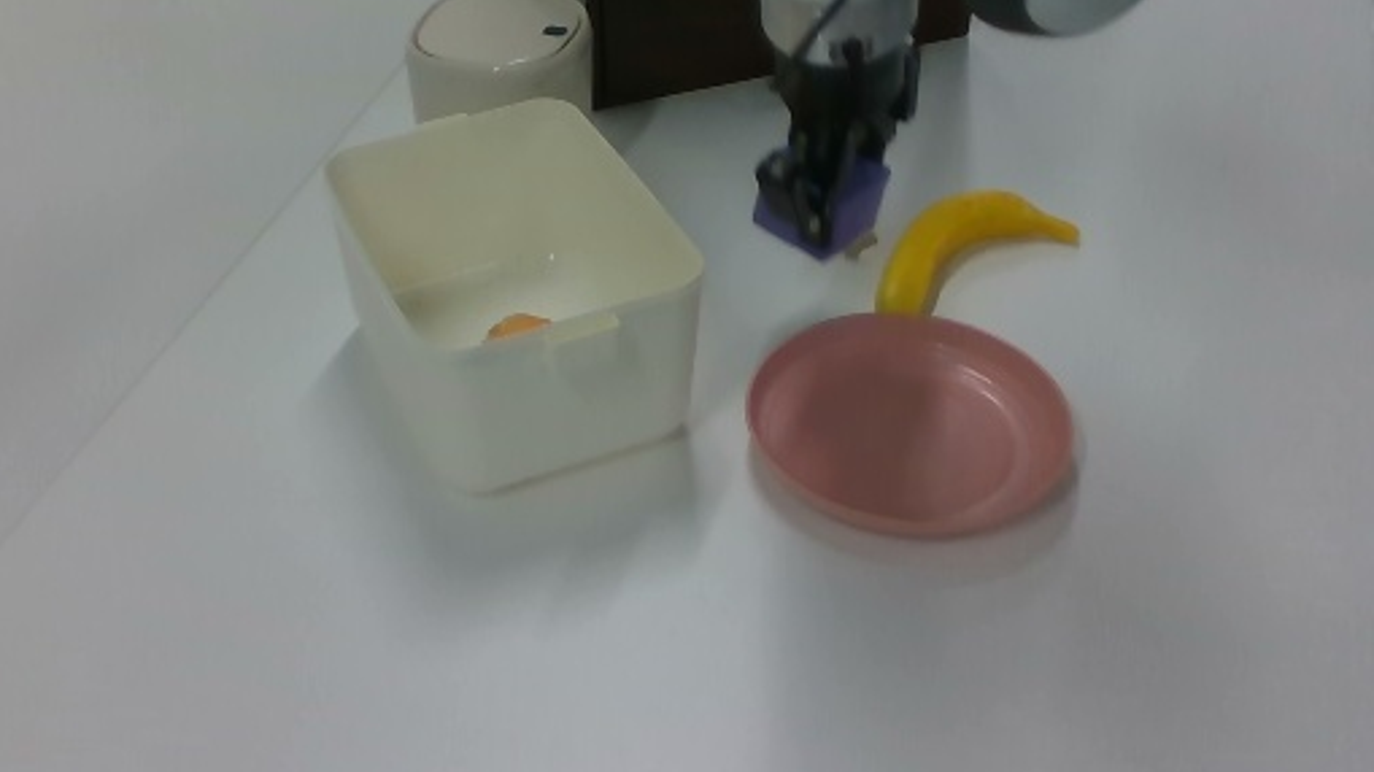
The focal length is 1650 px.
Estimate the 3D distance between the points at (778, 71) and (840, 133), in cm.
6.0
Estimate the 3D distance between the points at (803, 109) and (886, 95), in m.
0.048
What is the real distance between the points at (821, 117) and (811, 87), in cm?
2.2
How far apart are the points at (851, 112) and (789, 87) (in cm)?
3.8
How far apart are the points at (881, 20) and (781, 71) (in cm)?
8.2
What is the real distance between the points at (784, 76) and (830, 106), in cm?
3.2
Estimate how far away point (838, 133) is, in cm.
98.6
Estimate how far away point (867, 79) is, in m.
0.932
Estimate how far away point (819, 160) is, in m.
0.987
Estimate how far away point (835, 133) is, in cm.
98.4
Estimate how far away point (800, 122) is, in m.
0.971
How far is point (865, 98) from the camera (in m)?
0.942
